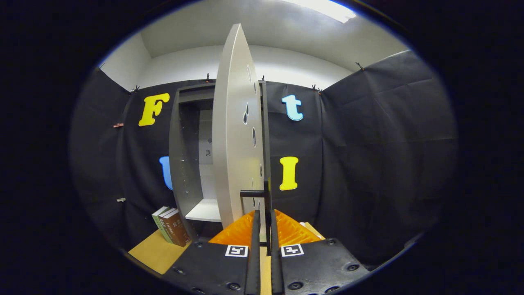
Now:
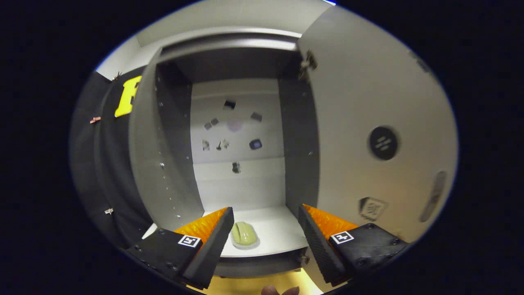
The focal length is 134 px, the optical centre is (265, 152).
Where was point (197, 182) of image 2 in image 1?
[200, 176]
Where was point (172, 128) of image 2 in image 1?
[188, 141]
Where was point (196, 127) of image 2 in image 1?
[202, 141]
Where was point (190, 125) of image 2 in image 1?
[198, 139]
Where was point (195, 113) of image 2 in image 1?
[201, 131]
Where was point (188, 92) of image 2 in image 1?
[197, 116]
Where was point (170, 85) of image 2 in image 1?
[187, 115]
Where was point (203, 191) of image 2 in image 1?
[204, 183]
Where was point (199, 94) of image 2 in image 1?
[204, 118]
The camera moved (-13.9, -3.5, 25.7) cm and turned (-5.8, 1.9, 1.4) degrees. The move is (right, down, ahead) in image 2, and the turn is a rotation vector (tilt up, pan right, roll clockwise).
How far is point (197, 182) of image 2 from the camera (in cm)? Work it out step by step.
In image 1: (200, 176)
Lens distortion: too large to triangulate
Depth ≈ 47.6 cm
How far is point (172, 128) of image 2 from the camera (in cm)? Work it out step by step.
In image 1: (188, 141)
Lens distortion: too large to triangulate
Depth ≈ 31.5 cm
